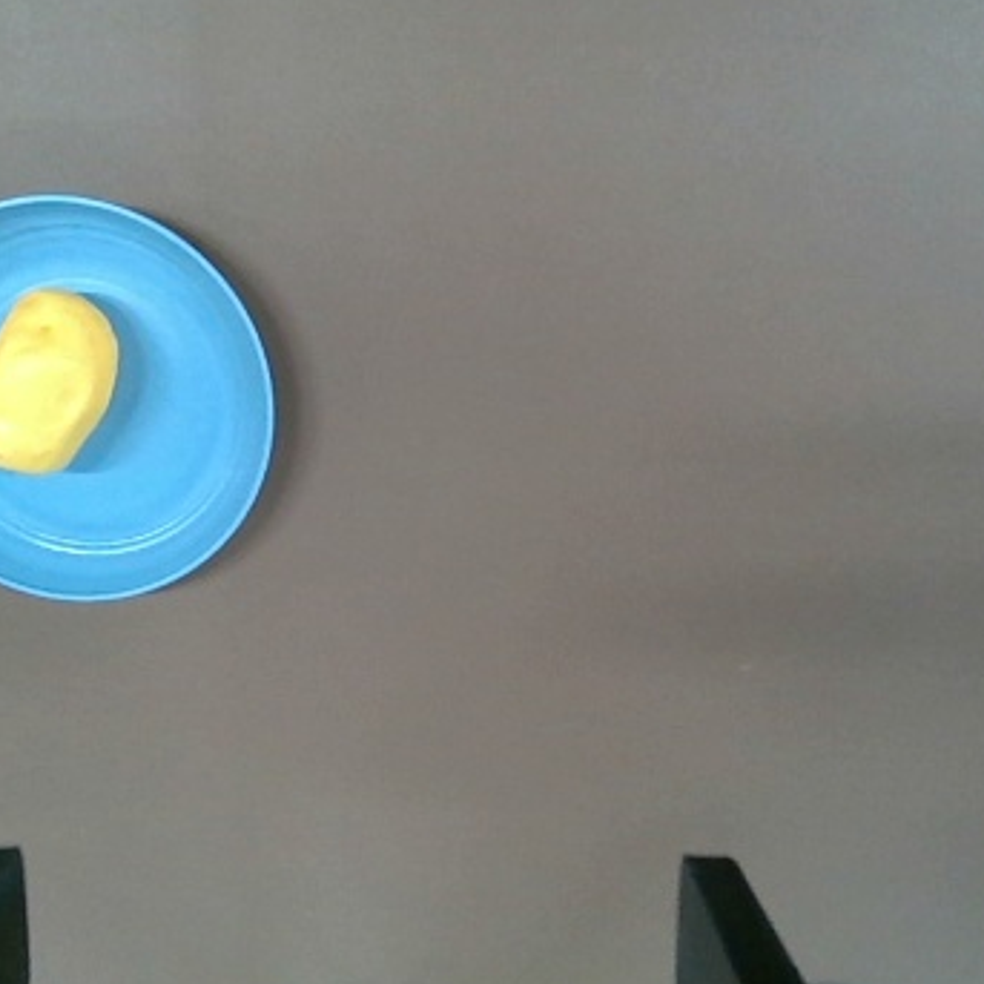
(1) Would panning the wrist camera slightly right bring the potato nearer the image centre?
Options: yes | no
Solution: no
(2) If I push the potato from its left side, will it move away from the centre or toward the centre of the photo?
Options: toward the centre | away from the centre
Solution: toward the centre
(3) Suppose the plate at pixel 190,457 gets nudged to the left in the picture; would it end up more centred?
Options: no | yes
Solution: no
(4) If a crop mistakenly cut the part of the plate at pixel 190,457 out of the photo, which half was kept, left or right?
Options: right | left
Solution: right
